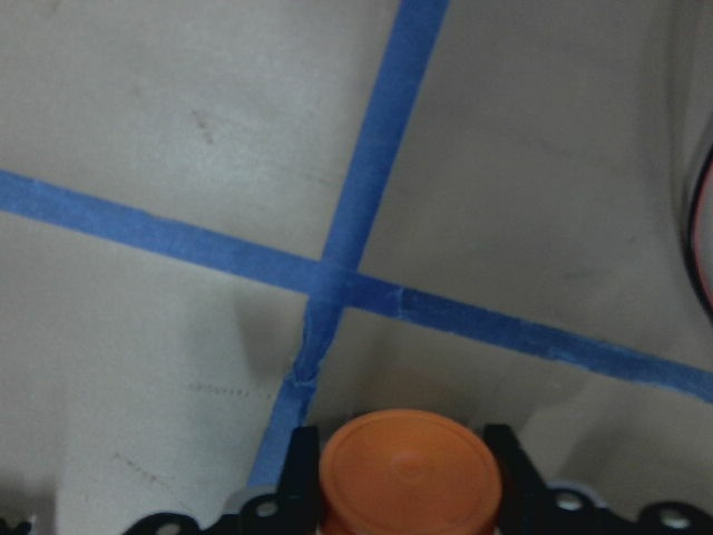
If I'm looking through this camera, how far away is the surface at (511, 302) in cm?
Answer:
14.2
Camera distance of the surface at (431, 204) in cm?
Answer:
13.0
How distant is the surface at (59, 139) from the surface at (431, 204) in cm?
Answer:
8.9
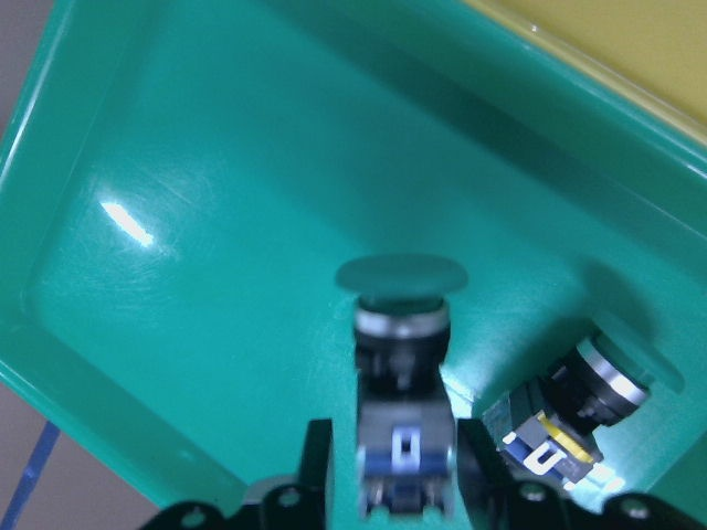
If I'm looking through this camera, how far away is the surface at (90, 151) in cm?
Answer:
24.8
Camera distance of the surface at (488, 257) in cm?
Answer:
21.3
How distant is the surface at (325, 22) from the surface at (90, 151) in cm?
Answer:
12.9
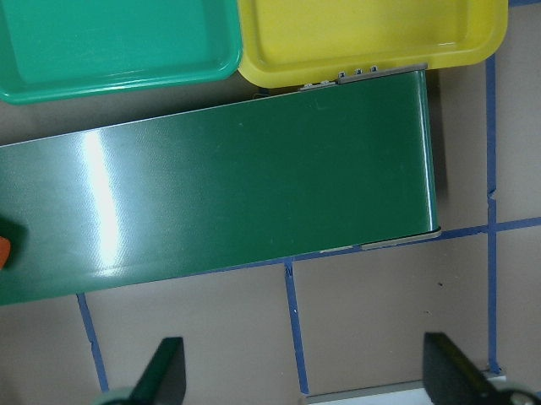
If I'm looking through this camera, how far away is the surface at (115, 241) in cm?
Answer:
37.1
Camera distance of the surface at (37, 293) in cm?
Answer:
38.1
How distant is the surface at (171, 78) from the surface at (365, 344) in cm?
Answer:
37.8
